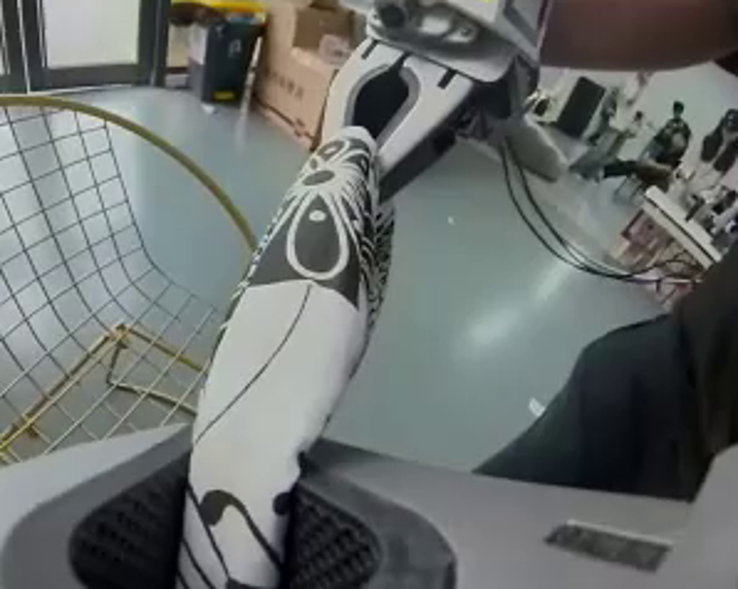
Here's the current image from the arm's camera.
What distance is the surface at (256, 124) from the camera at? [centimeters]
194.8 centimeters

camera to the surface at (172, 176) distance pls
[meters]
1.379 meters

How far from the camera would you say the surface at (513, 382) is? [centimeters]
140.4 centimeters

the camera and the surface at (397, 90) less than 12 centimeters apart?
no

